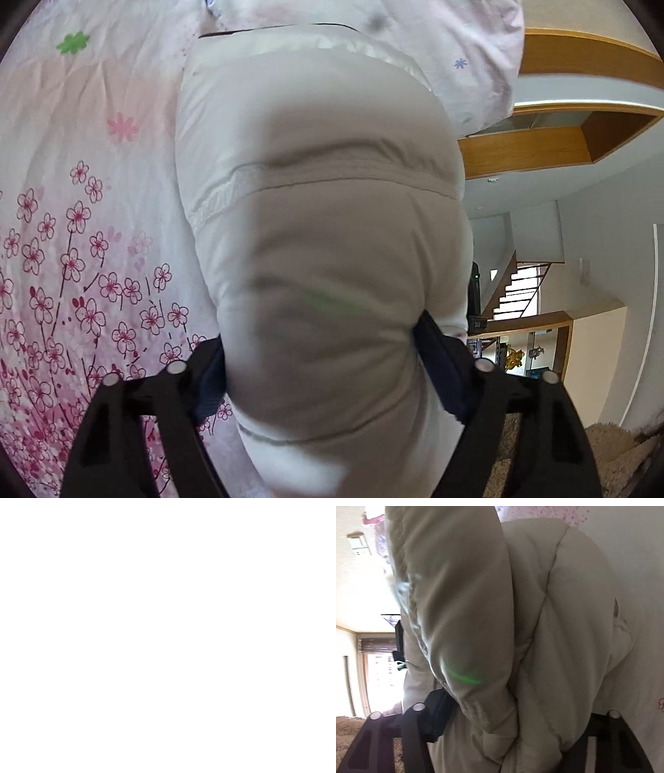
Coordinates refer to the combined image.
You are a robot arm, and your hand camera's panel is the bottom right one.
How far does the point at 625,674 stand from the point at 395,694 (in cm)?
449.8

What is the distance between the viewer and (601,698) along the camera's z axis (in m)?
0.09

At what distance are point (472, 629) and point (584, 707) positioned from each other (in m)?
0.06

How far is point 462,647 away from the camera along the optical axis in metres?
0.06

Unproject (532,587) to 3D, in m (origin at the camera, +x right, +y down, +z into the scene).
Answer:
(0.015, -0.023, 0.066)

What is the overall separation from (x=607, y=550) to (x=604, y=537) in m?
0.01

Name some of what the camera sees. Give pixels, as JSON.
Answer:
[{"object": "fleece sleeve", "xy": [344, 726]}]

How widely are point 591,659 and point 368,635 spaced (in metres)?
4.22

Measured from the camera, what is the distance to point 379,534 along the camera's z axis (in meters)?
0.30

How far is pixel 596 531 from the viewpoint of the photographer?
0.293ft

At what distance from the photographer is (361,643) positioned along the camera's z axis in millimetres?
2696

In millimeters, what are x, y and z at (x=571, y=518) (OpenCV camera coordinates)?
(69, -114, 105)

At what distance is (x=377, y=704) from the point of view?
9.678 ft

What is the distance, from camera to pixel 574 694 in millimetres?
62

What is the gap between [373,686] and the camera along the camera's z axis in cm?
296.8
